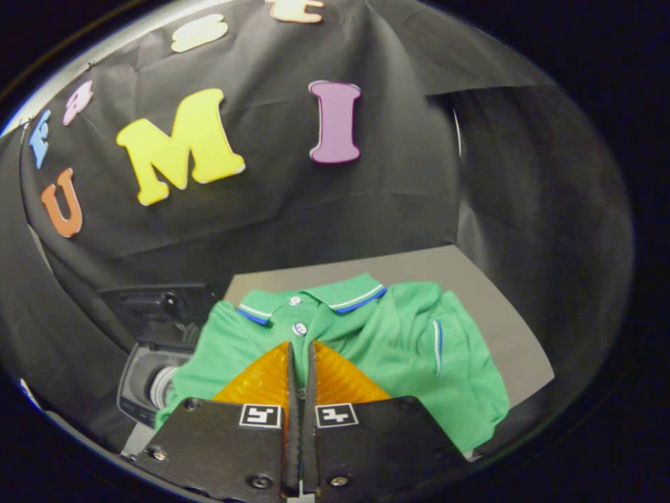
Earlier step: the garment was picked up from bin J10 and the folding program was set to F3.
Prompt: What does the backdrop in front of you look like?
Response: It is a black, slightly creased sheet with colourful letters on it.

Prompt: What's the distance from my viewpoint to pixel (x=329, y=246)? Roughly is fine.
Response: 738 mm

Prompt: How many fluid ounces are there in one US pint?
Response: There are 16 US fluid ounces in one US pint.

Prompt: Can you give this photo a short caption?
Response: Gripper over a green polo shirt

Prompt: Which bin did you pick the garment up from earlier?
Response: Bin J10

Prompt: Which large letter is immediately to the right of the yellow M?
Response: A purple I

Prompt: Between the point located at (x=152, y=381) and pixel (x=283, y=256), which is further from where the shot was taken?
Response: Pixel (x=283, y=256)

Prompt: What's the depth of pixel (x=411, y=404) in this frame? Roughly is fine.
Response: 64 mm

